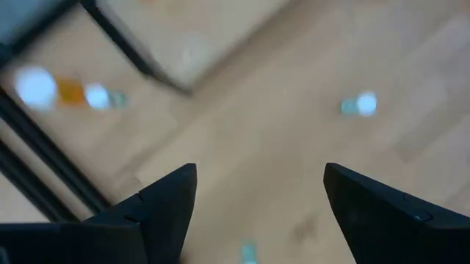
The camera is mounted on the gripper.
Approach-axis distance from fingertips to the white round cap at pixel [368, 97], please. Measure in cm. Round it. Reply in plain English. The fingertips would draw level with the white round cap at pixel [368, 97] after a forward move of 23 cm.
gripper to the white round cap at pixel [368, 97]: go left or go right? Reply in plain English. The white round cap at pixel [368, 97] is positioned to the gripper's right.
